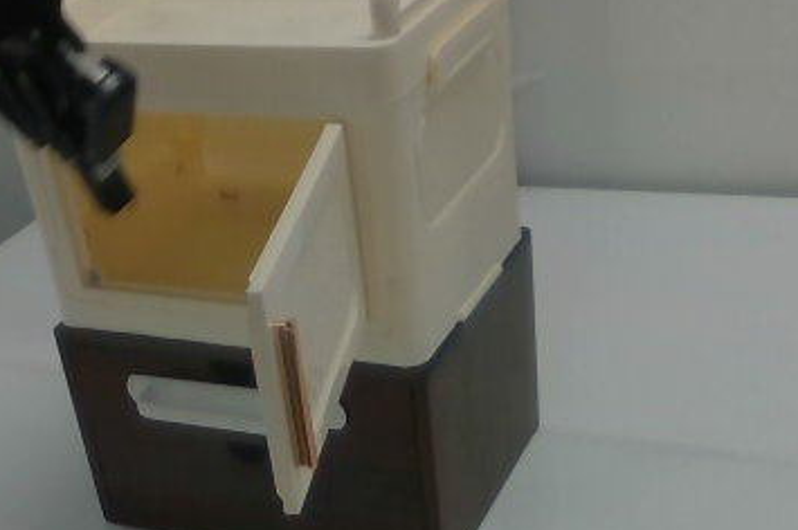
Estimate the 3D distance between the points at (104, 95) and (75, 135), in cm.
5.4
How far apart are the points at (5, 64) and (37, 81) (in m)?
0.029
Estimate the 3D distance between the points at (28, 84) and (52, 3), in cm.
4.5
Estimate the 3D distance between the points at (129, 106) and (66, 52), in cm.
4.3
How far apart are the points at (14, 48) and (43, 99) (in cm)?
2.9
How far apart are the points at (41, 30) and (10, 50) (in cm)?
3.6
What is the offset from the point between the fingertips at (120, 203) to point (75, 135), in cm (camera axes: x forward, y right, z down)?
-5.5, -1.6, -2.6
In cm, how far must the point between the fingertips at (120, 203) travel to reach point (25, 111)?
8.0
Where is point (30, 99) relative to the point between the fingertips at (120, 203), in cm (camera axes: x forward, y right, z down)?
-5.5, -4.1, -4.5
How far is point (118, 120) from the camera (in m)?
0.714
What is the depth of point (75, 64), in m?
0.692
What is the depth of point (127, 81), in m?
0.696
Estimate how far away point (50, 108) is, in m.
0.718
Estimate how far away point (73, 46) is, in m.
0.693
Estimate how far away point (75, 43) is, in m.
0.694
